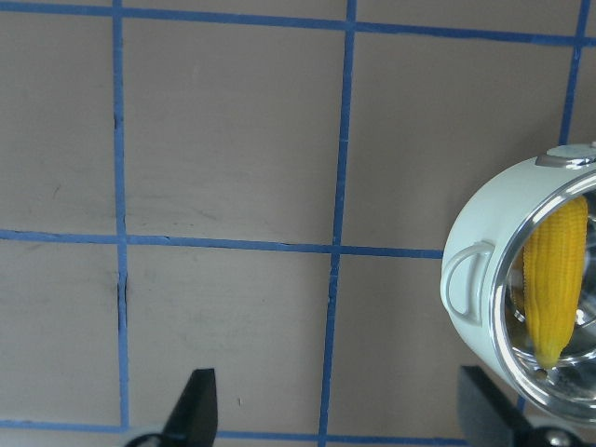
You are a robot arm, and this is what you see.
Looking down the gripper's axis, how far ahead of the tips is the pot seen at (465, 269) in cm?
23.2 cm.
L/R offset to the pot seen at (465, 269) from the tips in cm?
Right by 13.7 cm.
